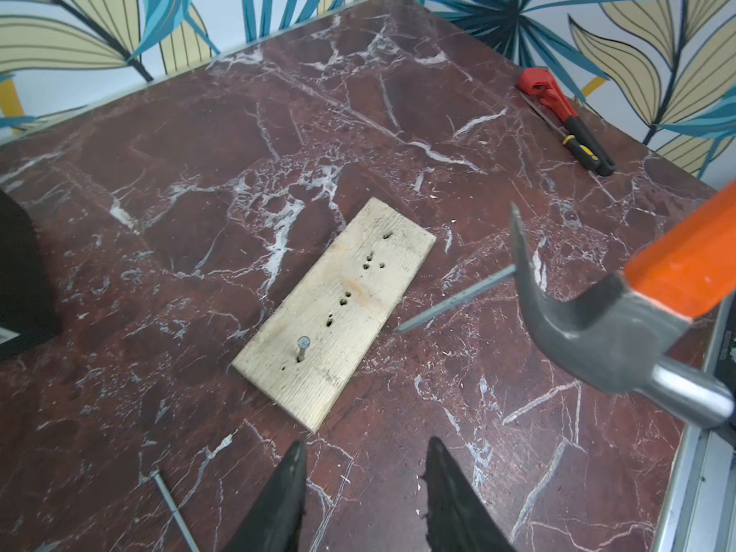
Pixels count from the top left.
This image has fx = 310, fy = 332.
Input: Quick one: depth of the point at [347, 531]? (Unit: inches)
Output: 9.1
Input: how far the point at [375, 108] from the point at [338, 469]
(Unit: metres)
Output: 0.427
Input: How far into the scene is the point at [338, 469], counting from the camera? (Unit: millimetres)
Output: 248
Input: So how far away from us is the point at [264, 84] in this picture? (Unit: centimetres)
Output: 44.1
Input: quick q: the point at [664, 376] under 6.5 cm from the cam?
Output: No.
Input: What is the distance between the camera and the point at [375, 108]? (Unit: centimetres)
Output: 45.3
